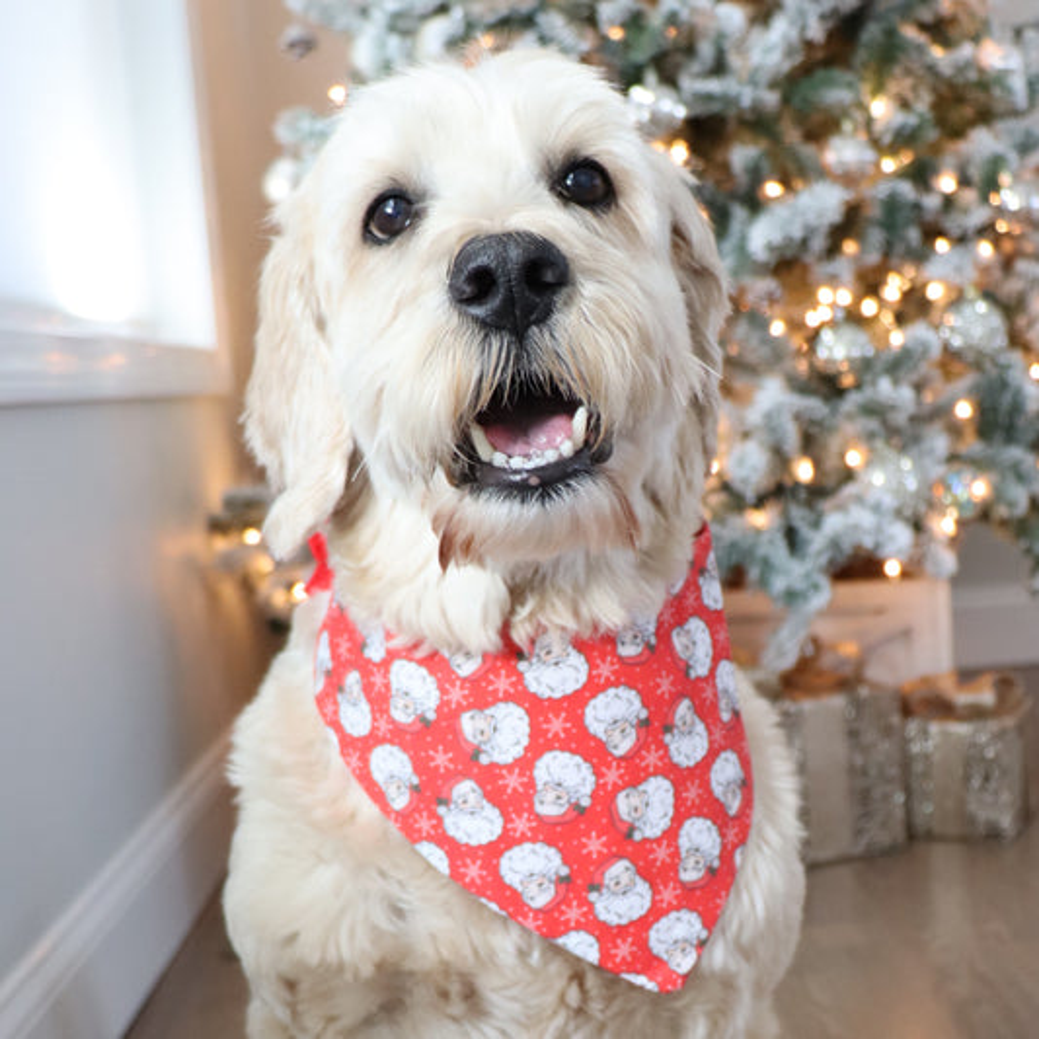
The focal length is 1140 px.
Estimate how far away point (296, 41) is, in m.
2.234
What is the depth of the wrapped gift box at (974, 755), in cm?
221.3
